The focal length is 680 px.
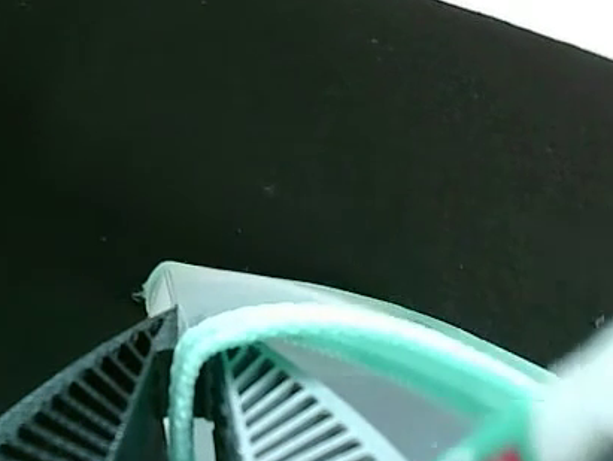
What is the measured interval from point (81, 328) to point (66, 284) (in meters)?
0.018

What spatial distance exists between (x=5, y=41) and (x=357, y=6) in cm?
15.7

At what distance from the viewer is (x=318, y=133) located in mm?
300

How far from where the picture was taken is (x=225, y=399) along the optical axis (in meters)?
0.110

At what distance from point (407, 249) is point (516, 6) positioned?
134 mm

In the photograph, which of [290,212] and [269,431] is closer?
[269,431]

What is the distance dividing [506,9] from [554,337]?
0.155 metres

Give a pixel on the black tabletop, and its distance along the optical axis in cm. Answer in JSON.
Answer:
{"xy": [66, 99], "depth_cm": 27.0}

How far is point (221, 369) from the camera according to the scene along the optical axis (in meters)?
0.118

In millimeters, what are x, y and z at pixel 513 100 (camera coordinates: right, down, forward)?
(96, -61, 331)

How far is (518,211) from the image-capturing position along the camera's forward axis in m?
0.320

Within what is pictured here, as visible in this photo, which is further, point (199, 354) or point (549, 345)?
point (549, 345)

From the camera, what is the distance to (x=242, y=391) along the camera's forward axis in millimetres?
112

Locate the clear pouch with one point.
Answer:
(397, 388)

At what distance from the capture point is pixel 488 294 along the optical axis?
0.307 meters

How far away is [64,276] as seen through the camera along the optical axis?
25.6 centimetres

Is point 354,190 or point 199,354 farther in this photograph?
point 354,190

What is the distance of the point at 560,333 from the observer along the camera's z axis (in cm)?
31.3

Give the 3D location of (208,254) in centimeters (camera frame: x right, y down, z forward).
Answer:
(-4.0, 1.0, 27.5)
